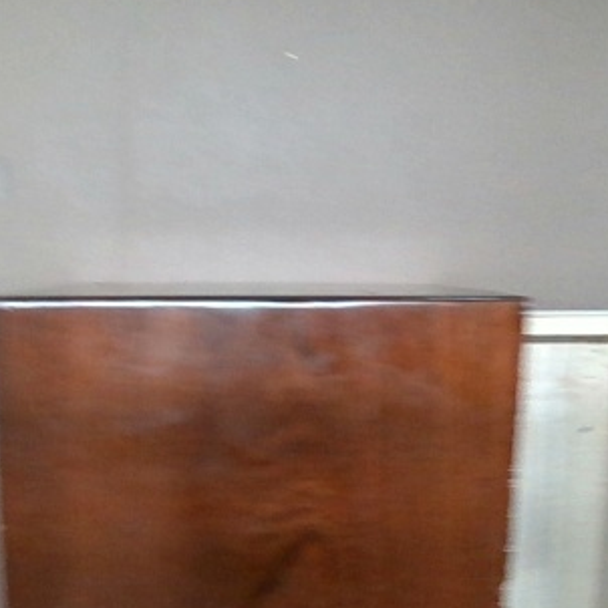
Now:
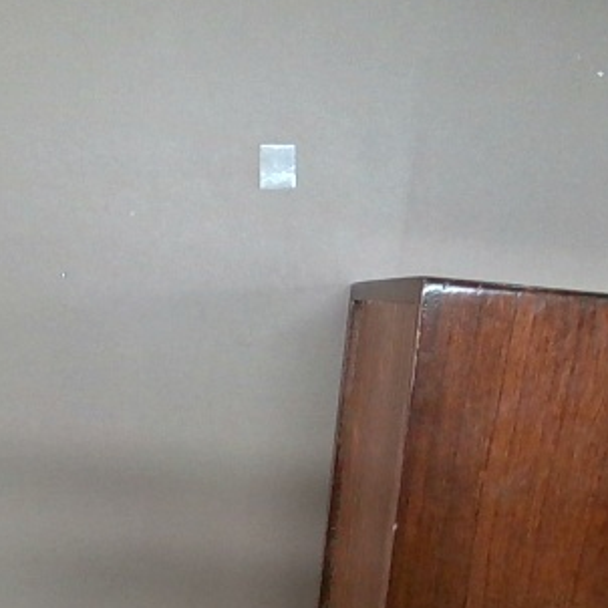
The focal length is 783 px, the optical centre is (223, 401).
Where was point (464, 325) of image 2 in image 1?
[22, 338]
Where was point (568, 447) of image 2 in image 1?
[142, 443]
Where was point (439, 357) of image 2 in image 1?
[8, 370]
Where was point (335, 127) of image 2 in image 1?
[43, 136]
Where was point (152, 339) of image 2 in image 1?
out of view
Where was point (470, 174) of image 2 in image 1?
[178, 167]
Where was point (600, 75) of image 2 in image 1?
[294, 57]
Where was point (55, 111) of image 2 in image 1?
out of view
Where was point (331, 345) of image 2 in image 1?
hidden
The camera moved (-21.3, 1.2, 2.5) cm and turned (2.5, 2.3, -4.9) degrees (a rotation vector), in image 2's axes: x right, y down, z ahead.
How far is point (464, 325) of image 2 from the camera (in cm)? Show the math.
Same point in image 1: (22, 338)
Lens distortion: small
Without the rotation = (22, 338) rotated by (-2.5, -2.3, 4.9) degrees = (-6, 353)
Parallax in x = -6 - 464 = -470 px
Pixels from centre = -6 - 223 = -229 px
Depth = (focal length * move right - pixels from centre * move ahead) / parallax = (783 * (-21.3) - (-229) * 2.5) / (-470) = (-16677.9 - (-572.5)) / (-470) = -16105.4 / (-470) = 34.3 cm
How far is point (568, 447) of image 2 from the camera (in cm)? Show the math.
Same point in image 1: (142, 443)
Lens distortion: small
Without the rotation = (142, 443) rotated by (-2.5, -2.3, 4.9) degrees = (105, 469)
Parallax in x = 105 - 568 = -463 px
Pixels from centre = 105 - 223 = -118 px
Depth = (focal length * move right - pixels from centre * move ahead) / parallax = (783 * (-21.3) - (-118) * 2.5) / (-463) = (-16677.9 - (-295)) / (-463) = -16382.9 / (-463) = 35.4 cm
